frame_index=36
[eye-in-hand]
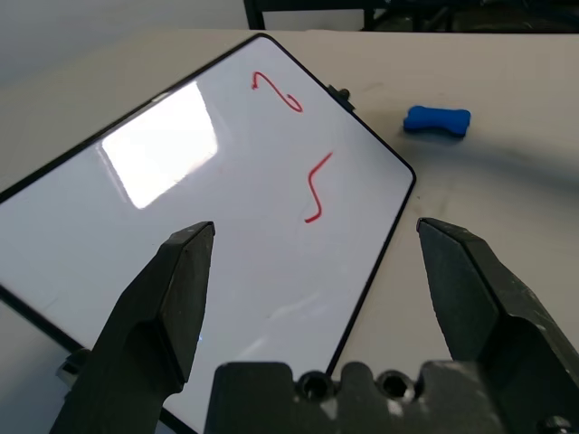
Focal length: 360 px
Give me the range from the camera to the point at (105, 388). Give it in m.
0.06m
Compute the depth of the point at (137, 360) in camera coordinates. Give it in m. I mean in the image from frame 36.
0.08m
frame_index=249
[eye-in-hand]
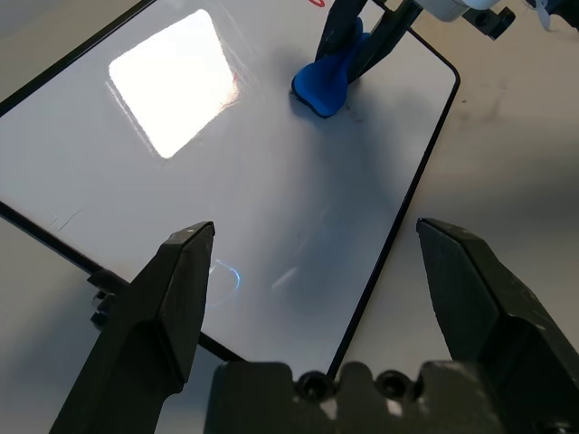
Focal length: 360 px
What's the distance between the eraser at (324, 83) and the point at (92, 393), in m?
0.24m
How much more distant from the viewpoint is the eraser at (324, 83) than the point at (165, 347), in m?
0.18m
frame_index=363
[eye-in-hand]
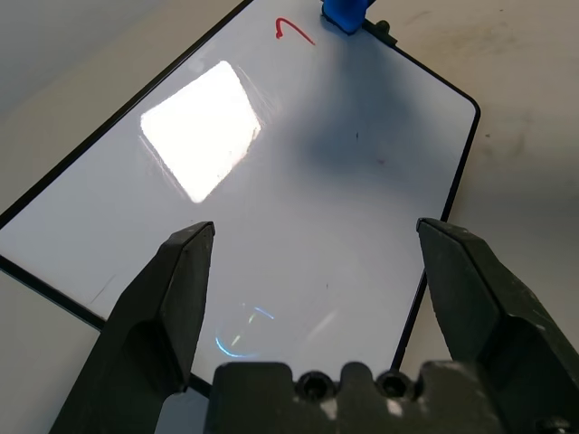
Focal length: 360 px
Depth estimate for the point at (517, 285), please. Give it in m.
0.08m
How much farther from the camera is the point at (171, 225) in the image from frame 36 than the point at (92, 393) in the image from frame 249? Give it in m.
0.15m
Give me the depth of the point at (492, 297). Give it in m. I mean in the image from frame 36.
0.08m
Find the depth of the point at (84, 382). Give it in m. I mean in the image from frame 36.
0.06m
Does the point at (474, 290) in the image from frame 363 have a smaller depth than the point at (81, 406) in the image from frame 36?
No
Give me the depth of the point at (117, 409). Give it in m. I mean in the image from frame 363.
0.07m
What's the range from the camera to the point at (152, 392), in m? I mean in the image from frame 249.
0.08m
